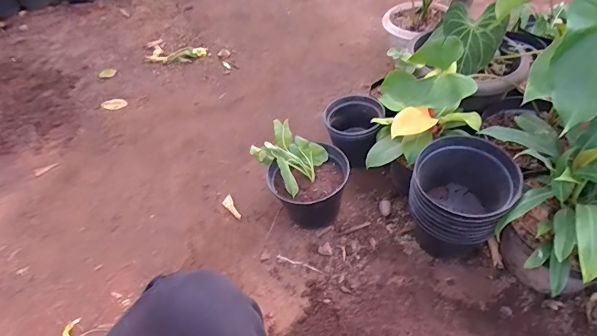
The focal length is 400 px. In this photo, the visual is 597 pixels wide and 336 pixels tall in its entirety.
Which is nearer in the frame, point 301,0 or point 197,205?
point 197,205

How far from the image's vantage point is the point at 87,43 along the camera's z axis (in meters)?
1.378

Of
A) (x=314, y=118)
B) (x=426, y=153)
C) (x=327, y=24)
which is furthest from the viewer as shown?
(x=327, y=24)

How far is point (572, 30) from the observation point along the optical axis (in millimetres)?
588

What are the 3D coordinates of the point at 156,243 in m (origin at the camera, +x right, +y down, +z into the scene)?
(-0.315, 0.168, 0.879)

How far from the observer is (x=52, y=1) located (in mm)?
1281

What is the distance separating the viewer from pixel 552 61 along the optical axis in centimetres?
61.9

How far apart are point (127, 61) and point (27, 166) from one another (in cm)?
43.2

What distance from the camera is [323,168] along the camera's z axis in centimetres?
85.0

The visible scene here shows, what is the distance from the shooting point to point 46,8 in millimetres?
1345

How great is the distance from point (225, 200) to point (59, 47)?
100.1cm

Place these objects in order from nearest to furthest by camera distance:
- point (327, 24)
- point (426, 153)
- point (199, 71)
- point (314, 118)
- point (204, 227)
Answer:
point (426, 153) < point (204, 227) < point (314, 118) < point (199, 71) < point (327, 24)

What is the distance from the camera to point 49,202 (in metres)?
0.966

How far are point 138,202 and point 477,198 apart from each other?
2.467 feet

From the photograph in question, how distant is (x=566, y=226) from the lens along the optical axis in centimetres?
60.8

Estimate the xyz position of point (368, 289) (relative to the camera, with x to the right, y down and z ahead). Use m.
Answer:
(0.134, 0.234, 0.768)

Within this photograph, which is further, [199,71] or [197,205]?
[199,71]

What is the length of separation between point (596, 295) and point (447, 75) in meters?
0.497

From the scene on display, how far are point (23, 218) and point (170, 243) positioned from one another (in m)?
0.387

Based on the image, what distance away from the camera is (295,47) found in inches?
50.48

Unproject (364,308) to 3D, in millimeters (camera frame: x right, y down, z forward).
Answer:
(119, 252, 712)

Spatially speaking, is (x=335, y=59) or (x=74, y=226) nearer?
(x=74, y=226)

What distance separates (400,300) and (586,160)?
37.8cm
